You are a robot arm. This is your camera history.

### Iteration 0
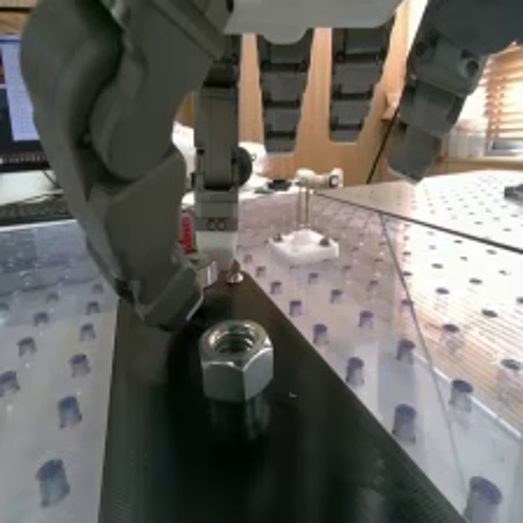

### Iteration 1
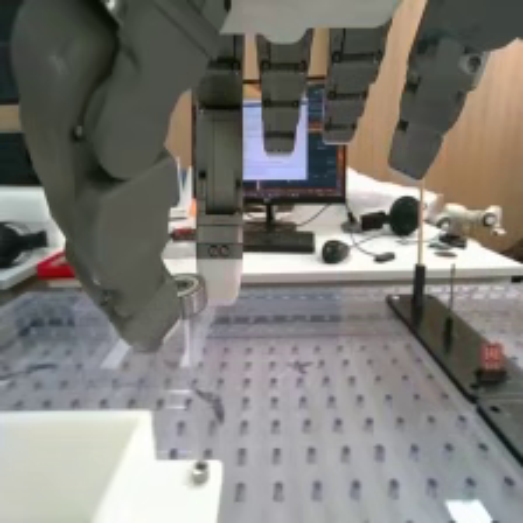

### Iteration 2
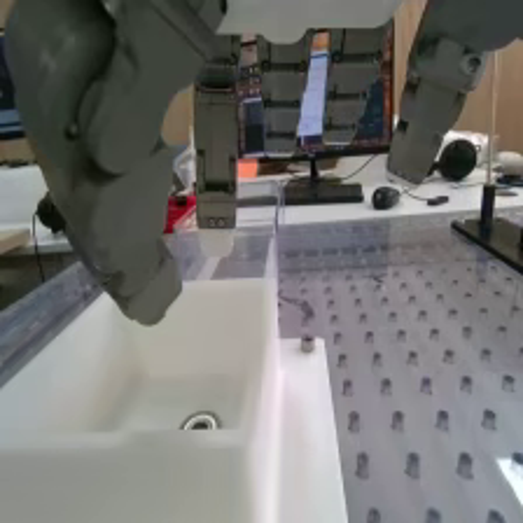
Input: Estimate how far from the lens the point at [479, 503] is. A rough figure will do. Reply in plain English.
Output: The point at [479, 503] sits 14 cm from the camera.
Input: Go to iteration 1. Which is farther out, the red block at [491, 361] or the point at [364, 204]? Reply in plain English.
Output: Comparing the red block at [491, 361] with the point at [364, 204], the object at greater depth is the point at [364, 204].
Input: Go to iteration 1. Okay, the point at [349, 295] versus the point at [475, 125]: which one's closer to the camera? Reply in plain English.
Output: For the point at [349, 295] versus the point at [475, 125], closer to the camera is the point at [349, 295].
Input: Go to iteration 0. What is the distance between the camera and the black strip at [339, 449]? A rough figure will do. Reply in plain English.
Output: The black strip at [339, 449] is at a depth of 8 cm.
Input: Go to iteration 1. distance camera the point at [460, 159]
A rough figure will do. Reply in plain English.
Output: The point at [460, 159] sits 252 cm from the camera.
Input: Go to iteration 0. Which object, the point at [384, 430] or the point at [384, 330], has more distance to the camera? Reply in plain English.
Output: Between the point at [384, 430] and the point at [384, 330], the object deeper in the scene is the point at [384, 330].
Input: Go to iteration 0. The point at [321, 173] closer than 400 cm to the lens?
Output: Yep.
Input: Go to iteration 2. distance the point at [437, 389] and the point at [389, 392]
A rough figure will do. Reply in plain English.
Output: The direct distance between the point at [437, 389] and the point at [389, 392] works out to 3 cm.
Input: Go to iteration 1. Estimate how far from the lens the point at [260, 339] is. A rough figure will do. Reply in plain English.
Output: The range from the camera to the point at [260, 339] is 36 cm.
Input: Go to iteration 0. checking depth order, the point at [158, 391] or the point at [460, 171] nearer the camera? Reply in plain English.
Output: Of the point at [158, 391] and the point at [460, 171], the camera is closer to the point at [158, 391].
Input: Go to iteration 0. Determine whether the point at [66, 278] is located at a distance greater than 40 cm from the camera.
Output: Nope.
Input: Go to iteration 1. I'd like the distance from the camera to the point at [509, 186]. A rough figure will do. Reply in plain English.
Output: The point at [509, 186] lies at roughly 258 cm from the camera.
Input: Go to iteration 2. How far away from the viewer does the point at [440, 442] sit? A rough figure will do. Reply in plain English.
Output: Relative to the camera, the point at [440, 442] sits at a depth of 17 cm.
